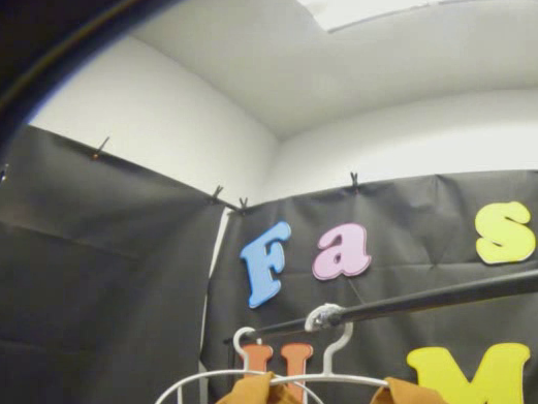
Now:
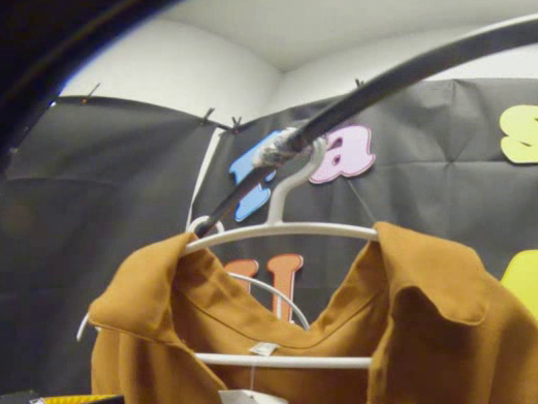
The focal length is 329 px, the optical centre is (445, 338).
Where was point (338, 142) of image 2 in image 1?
[337, 239]
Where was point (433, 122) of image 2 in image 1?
[418, 222]
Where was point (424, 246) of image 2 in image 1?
[415, 395]
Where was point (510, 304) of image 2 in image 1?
out of view
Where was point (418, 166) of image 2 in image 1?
[407, 269]
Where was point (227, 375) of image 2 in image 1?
out of view
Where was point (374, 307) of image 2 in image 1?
out of view
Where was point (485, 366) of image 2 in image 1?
out of view
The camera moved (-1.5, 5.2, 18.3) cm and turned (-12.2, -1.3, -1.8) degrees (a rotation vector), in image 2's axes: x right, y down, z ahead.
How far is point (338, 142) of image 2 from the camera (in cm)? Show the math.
Match in image 1: (337, 239)
Lens distortion: too large to triangulate
Estimated depth ~ 78.7 cm
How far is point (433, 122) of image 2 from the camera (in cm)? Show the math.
Match in image 1: (418, 222)
Lens distortion: too large to triangulate
Estimated depth ~ 76.3 cm
